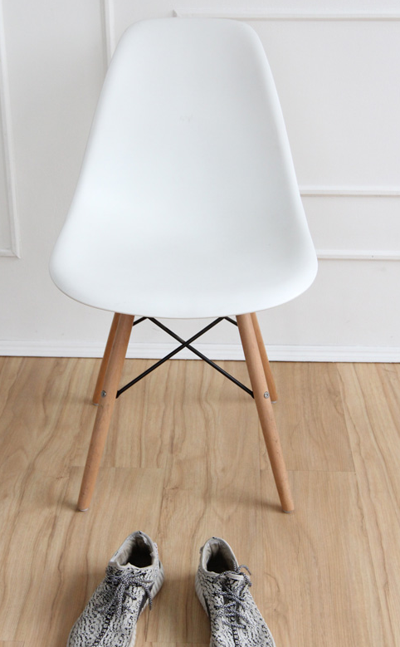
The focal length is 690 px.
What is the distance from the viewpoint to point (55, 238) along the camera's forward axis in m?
1.71

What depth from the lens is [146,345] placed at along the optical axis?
5.99 ft

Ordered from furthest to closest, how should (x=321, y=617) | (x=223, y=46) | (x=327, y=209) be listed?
1. (x=327, y=209)
2. (x=223, y=46)
3. (x=321, y=617)

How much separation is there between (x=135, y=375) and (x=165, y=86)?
28.3 inches

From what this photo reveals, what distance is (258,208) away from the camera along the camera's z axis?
1372 millimetres

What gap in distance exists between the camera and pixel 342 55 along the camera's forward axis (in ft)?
5.05

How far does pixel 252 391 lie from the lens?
128 centimetres

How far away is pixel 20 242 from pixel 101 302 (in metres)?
0.69

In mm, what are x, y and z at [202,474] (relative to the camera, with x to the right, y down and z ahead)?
(4, 313, 1442)

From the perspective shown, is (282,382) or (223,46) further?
(282,382)

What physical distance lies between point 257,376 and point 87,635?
50cm

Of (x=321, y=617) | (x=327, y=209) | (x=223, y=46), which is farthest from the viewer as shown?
(x=327, y=209)

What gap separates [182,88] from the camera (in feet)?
4.60

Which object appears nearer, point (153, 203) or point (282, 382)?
point (153, 203)

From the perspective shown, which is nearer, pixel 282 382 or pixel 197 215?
pixel 197 215

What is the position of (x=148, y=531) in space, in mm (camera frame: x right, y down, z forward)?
(-95, 388, 1300)

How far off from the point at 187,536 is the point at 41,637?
1.03 ft

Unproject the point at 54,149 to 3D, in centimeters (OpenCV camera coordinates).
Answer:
(-35, -41, 163)

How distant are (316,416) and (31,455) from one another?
0.65 metres

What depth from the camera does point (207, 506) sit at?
1.36 m

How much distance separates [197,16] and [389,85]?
46 centimetres

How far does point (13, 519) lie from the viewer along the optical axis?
1.32 metres

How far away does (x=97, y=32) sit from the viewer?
5.02 feet
